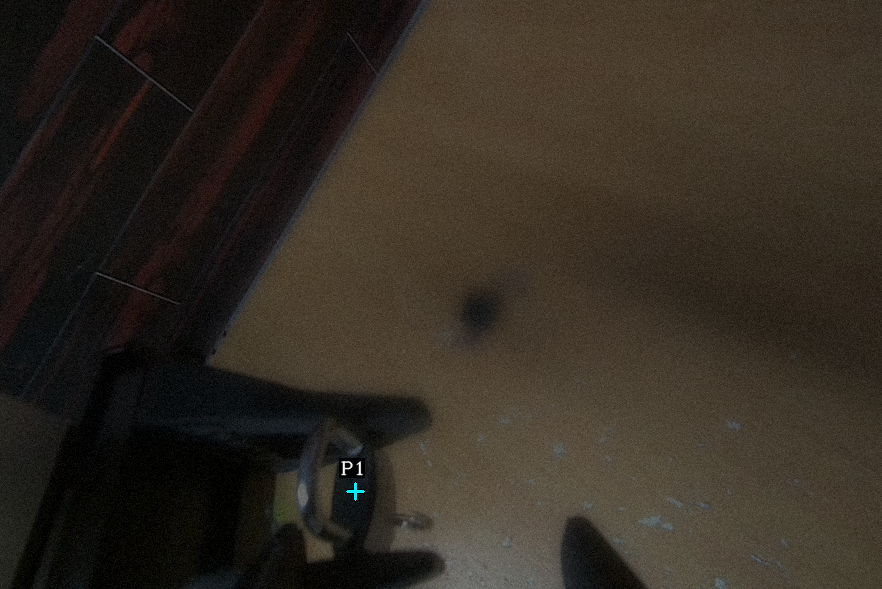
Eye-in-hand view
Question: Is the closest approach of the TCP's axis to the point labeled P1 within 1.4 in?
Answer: Yes.

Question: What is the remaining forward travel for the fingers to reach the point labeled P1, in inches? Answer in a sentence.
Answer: The point labeled P1 is 0.9 in ahead.

